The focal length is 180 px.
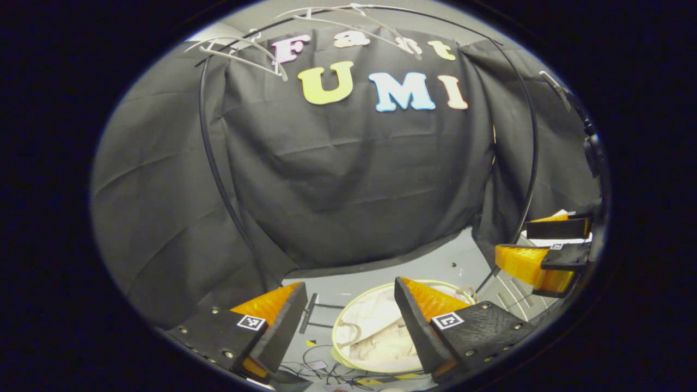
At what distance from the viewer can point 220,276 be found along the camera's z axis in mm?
691

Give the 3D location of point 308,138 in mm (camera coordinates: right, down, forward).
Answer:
(-197, -345, 822)

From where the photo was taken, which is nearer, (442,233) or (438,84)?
(438,84)

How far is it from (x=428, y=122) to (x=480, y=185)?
2.329 feet

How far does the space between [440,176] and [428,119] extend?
409mm

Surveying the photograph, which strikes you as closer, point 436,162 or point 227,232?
point 227,232

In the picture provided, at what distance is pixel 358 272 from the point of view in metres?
1.17

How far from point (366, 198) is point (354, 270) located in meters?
0.63

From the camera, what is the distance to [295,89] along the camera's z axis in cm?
76.7

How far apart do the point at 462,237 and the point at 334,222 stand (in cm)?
108.4

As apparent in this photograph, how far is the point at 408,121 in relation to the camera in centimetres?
82.5

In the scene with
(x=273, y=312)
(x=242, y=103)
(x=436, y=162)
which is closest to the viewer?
(x=273, y=312)

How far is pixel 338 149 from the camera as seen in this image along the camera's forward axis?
0.86 m

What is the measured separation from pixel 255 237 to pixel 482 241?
5.607ft

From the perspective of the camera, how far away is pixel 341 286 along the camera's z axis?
1075 mm

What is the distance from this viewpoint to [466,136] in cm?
88.4

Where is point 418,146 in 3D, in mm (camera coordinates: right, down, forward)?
(403, -336, 890)

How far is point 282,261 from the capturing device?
1158mm

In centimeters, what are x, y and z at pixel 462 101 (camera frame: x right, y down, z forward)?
(73.5, -70.2, 76.0)

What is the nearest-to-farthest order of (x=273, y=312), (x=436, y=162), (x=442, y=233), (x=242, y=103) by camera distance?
(x=273, y=312)
(x=242, y=103)
(x=436, y=162)
(x=442, y=233)

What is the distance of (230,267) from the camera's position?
75.9cm

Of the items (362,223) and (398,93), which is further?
(362,223)

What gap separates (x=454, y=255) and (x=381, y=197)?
0.80 meters
